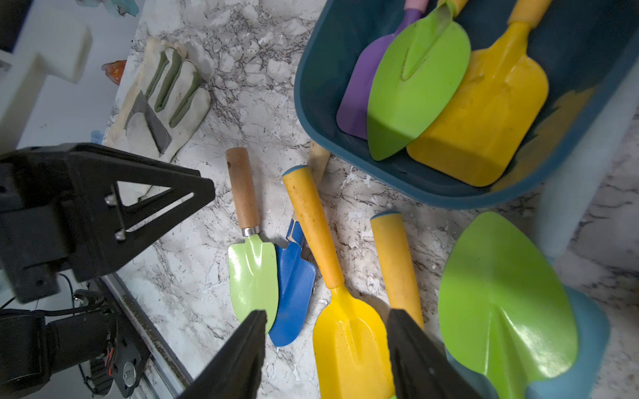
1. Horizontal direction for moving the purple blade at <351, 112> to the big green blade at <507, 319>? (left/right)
right
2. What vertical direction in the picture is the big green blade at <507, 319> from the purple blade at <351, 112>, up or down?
down
